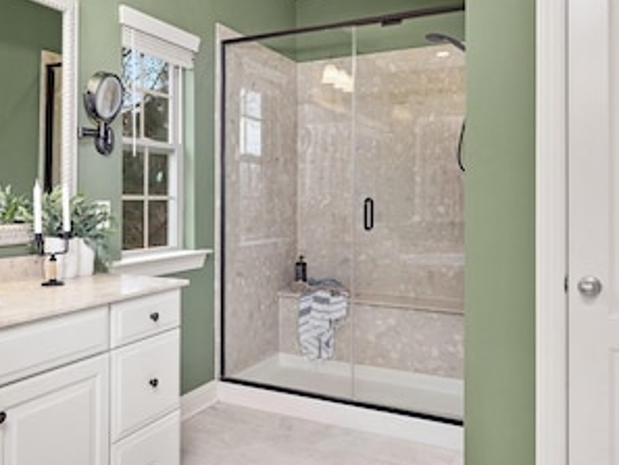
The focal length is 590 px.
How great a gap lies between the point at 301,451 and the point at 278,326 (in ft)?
4.09

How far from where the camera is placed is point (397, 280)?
3941 millimetres

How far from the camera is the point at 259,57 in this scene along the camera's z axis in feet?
12.3

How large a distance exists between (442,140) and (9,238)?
8.68 feet

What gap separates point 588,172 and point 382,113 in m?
1.95

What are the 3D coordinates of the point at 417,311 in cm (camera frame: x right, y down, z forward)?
(65, 48, 381)

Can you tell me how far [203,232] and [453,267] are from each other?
1.58 metres

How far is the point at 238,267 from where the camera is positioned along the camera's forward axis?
373 centimetres

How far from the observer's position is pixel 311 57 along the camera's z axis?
3.96m

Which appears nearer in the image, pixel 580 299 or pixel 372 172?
pixel 580 299

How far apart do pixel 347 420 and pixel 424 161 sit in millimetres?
1649

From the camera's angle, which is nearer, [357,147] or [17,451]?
[17,451]

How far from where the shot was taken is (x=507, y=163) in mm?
2144

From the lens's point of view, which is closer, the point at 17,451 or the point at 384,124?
the point at 17,451

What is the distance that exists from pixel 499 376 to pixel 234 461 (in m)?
1.25

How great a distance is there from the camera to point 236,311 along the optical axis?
3.72m

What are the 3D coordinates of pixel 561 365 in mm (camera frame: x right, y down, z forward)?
(816, 431, 2099)

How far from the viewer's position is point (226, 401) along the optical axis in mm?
3515

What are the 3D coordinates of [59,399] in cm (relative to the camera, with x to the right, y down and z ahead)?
(-74, 49, 169)

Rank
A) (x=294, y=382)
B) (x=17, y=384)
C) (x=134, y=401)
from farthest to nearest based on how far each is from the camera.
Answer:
1. (x=294, y=382)
2. (x=134, y=401)
3. (x=17, y=384)

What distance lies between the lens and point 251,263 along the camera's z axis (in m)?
3.85

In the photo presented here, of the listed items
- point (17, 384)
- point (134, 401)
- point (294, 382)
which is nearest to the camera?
point (17, 384)

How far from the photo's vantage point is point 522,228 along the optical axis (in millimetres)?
2137
